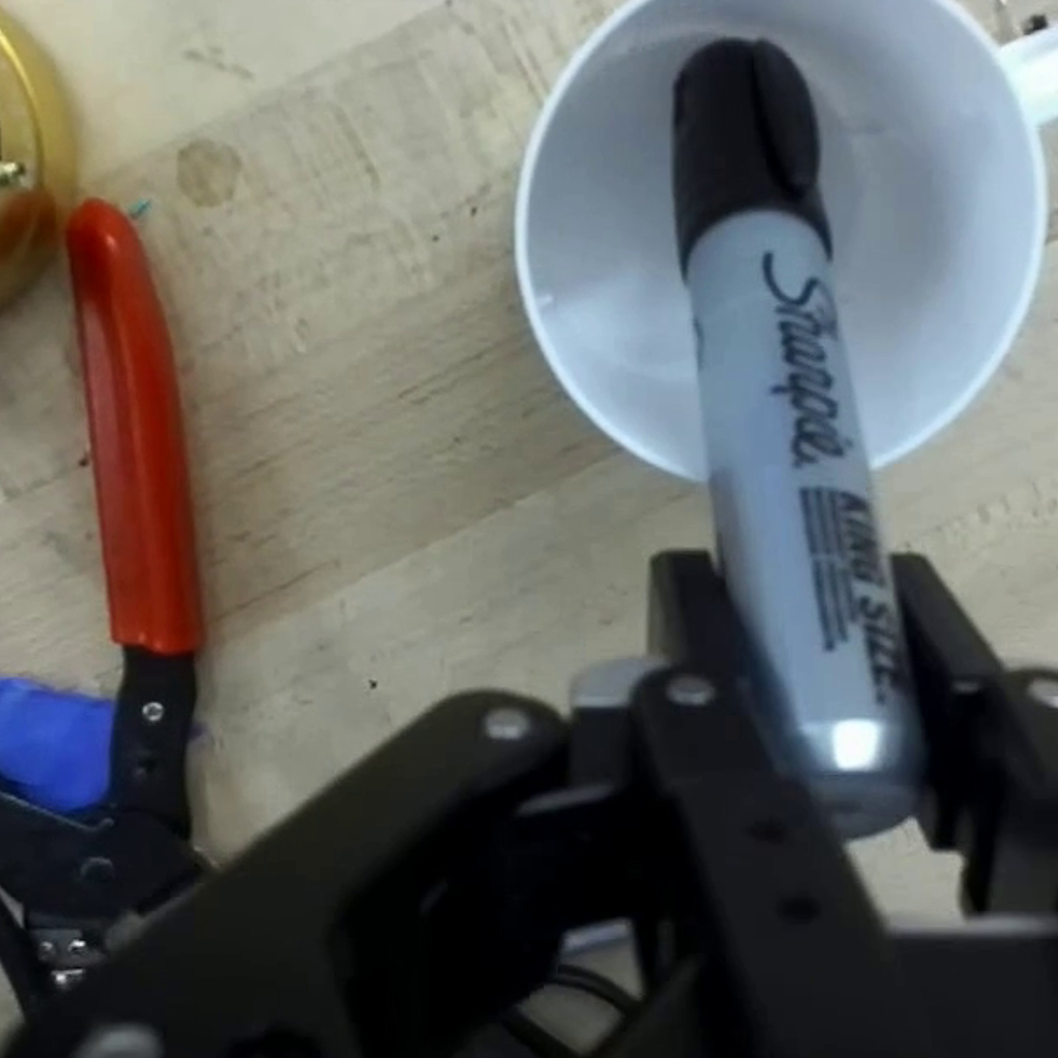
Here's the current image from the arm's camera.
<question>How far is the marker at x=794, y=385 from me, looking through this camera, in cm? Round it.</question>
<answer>17 cm</answer>
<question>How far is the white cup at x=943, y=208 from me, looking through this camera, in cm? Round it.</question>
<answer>19 cm</answer>
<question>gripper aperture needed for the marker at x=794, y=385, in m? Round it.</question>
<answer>0.02 m</answer>
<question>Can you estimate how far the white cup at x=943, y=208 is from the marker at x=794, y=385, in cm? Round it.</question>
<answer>5 cm</answer>
